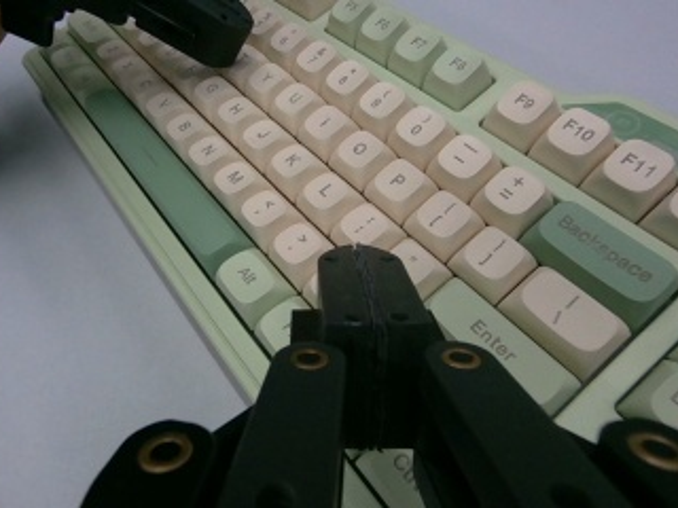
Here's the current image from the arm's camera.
camera range gap the spot at pixel column 630, row 346 over the spot at pixel column 445, row 468:
54 mm
camera range gap the spot at pixel column 282, row 113 over the spot at pixel column 543, row 132:
26 mm
camera range gap the spot at pixel column 119, row 229 over the spot at pixel column 26, row 358:
26 mm
the spot at pixel column 28, row 125 distance to camera:
240 mm
